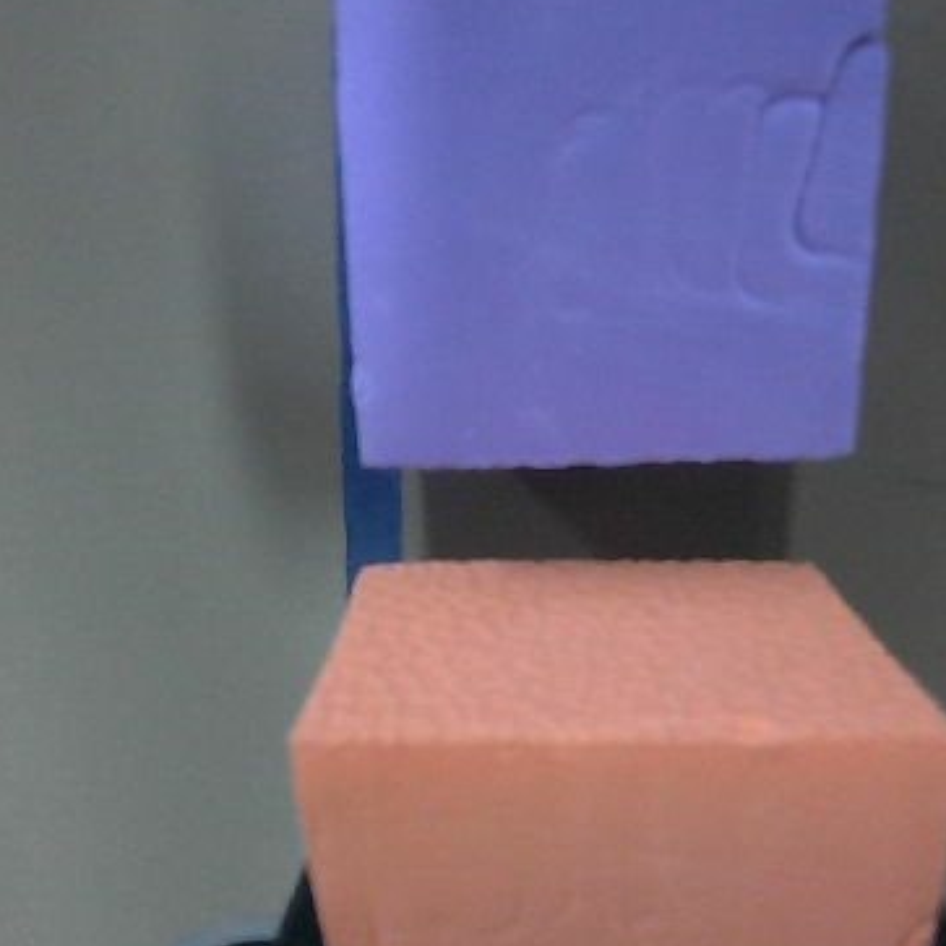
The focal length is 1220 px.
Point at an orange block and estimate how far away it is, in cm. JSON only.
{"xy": [629, 806], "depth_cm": 10.4}
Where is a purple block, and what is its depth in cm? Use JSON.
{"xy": [611, 129], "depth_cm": 13.1}
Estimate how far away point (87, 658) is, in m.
0.221
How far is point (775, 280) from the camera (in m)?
0.136
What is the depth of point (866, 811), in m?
0.105
